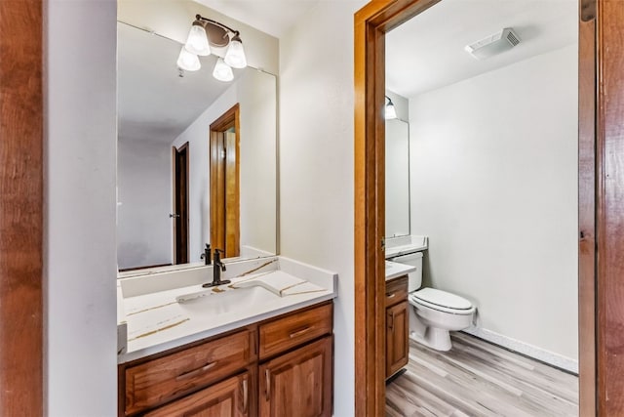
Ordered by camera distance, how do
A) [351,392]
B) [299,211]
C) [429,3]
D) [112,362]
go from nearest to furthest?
1. [112,362]
2. [429,3]
3. [351,392]
4. [299,211]

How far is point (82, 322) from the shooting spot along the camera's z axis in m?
0.62

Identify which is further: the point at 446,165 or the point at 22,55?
the point at 446,165

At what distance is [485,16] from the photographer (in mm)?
1585

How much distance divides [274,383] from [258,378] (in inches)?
3.5

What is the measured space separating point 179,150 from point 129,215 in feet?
1.50

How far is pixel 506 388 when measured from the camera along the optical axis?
1771 mm

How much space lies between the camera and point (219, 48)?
1566mm

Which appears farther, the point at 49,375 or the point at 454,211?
the point at 454,211

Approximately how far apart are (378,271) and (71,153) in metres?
1.19

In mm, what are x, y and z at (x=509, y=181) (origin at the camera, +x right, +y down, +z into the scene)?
(1665, -230, 2207)

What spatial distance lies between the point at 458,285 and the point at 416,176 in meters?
1.17

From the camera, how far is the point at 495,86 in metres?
2.26

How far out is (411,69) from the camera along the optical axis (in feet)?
7.48

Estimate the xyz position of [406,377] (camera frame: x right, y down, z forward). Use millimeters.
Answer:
(680, 1218, 1890)

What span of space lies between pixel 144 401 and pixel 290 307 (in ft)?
1.95

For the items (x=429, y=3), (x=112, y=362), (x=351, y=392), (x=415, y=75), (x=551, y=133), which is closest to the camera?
(x=112, y=362)

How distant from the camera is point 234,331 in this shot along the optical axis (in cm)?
106

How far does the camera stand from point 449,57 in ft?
6.78

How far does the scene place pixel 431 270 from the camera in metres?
2.71

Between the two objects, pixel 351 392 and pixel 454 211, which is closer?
pixel 351 392

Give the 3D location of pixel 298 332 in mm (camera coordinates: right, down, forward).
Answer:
(-63, 592, 1250)

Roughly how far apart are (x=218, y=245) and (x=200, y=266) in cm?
19
